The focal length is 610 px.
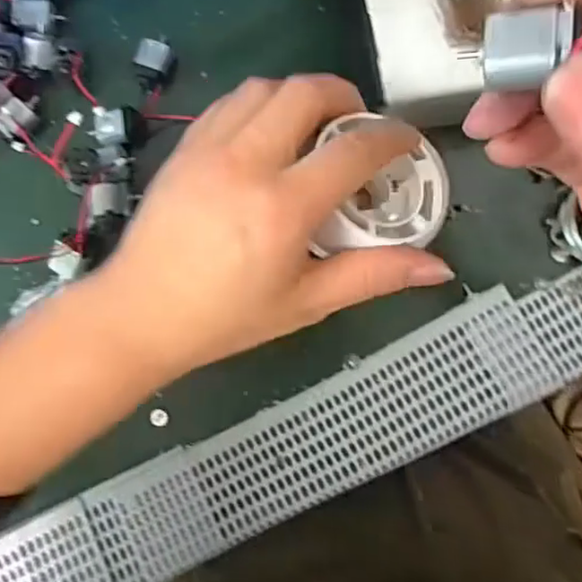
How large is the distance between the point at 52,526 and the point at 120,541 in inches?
1.42

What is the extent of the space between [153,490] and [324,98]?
0.726 ft

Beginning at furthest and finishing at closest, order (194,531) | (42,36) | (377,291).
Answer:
(194,531)
(42,36)
(377,291)

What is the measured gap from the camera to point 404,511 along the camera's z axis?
367 millimetres

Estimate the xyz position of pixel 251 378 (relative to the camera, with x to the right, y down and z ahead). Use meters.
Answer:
(-0.029, 0.051, 0.404)

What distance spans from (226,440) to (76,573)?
10.0cm

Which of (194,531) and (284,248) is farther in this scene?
(194,531)

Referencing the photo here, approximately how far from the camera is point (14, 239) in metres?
0.35

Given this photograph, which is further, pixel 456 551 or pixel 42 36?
pixel 456 551

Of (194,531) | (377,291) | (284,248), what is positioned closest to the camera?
(284,248)

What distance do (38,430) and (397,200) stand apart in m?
0.16

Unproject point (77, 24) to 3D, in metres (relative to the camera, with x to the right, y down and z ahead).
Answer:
(-0.121, -0.151, 0.308)

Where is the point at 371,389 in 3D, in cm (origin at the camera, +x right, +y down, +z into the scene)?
(3.8, 4.6, 32.9)

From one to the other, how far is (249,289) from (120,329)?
47 millimetres

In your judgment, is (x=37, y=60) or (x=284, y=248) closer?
(x=284, y=248)

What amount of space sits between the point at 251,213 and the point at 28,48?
189mm

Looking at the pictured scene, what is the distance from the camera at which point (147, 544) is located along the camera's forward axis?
32.7 cm

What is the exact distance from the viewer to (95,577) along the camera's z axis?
1.072 feet

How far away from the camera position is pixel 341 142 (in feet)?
0.67

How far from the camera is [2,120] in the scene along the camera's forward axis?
297 mm

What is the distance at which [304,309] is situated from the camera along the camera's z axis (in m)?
0.22

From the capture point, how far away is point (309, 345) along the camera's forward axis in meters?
0.41

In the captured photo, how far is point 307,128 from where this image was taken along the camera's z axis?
0.21 metres
